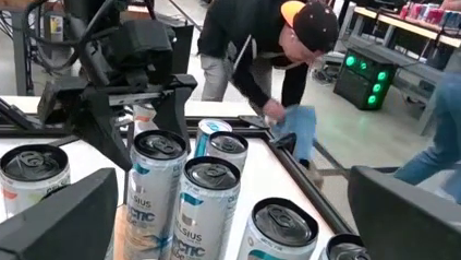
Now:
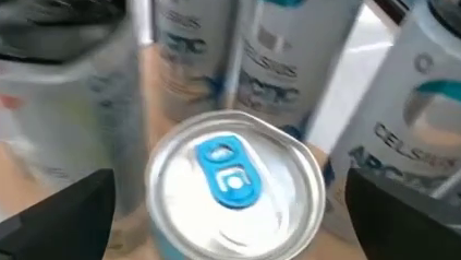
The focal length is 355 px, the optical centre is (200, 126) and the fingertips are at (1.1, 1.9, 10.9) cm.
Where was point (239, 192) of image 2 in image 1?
out of view
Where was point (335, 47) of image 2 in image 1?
[222, 226]
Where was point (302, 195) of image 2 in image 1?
out of view
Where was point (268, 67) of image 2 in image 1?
[187, 234]
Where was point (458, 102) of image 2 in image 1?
out of view
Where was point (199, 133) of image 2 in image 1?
out of view
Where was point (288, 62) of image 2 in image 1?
[197, 233]
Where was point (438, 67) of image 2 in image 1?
[254, 243]
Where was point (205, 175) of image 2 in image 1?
out of view
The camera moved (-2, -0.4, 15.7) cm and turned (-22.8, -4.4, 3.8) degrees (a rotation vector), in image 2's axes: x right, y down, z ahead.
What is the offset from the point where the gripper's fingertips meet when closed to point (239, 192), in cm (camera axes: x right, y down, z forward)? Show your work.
Match in image 1: out of view, so can't triangulate
Estimated depth ~ 10.0 cm
Right of the camera = (x - centre x) * depth / focal length = (239 - 200) * 10.0 / 355 = 1.1 cm
Down from the camera = (y - centre y) * depth / focal length = (192 - 126) * 10.0 / 355 = 1.9 cm
From the fingertips = (right, down, depth) - fingertips = (1.1, 1.9, 10.0) - (1.1, 1.9, 10.9) = (0.0, 0.0, -0.9) cm
If I closed now, would that point be between the fingertips? yes
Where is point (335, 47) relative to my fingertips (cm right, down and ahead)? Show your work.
Match in image 1: (222, 226)
Lens distortion: small
Without the rotation = (222, 226) rotated by (22.8, 4.4, -3.8) degrees = (251, 80)
Parallax in x = 251 - 335 = -84 px
Pixels from centre = 251 - 200 = 51 px
Depth = (focal length * move right - pixels from centre * move ahead) / parallax = (355 * (-2) - 51 * 15.7) / (-84) = (-710 - 800.7) / (-84) = -1510.7 / (-84) = 18.0 cm
Right of the camera = (x - centre x) * depth / focal length = (335 - 200) * 18.0 / 355 = 6.8 cm
Down from the camera = (y - centre y) * depth / focal length = (47 - 126) * 18.0 / 355 = -4.0 cm
From the fingertips = (right, down, depth) - fingertips = (6.8, -4.0, 18.0) - (1.1, 1.9, 10.9) = (5.7, -5.9, 7.1) cm
If I closed now, would that point be between the fingertips? no
